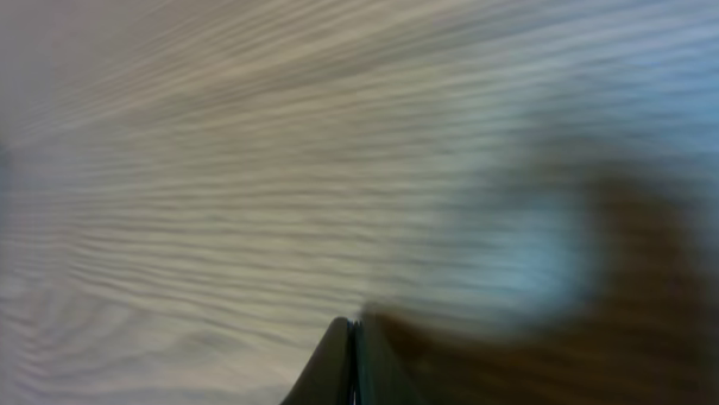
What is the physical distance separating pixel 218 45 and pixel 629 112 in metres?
0.133

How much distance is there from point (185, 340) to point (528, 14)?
149 mm

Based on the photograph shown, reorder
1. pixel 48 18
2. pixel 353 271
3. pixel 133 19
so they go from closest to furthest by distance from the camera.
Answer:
pixel 353 271, pixel 133 19, pixel 48 18

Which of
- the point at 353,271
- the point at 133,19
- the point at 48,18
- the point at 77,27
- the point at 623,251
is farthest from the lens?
the point at 48,18

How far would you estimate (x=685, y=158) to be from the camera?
0.229ft

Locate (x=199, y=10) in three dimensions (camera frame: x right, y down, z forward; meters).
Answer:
(-0.064, -0.077, 0.151)

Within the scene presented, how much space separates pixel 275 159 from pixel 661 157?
0.098 m

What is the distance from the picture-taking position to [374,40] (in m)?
0.106

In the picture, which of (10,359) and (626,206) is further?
(10,359)

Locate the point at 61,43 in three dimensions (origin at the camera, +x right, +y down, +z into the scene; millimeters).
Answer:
(-177, -94, 222)

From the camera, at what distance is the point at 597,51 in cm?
7.8

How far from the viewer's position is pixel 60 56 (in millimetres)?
222

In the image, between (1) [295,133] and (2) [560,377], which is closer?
(2) [560,377]

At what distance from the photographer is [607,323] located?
74mm

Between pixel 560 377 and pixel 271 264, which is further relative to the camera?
pixel 271 264

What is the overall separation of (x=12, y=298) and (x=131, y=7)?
19.5 centimetres

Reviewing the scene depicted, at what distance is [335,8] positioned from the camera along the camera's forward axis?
11.4 centimetres

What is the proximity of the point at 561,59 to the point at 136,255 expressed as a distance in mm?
170

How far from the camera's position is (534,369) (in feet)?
0.264

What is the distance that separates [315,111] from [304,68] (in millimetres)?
15

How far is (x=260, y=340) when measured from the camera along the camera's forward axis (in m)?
0.122

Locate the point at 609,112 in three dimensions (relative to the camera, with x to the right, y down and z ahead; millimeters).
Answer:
(49, -18, 76)

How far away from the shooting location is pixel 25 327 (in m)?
0.220
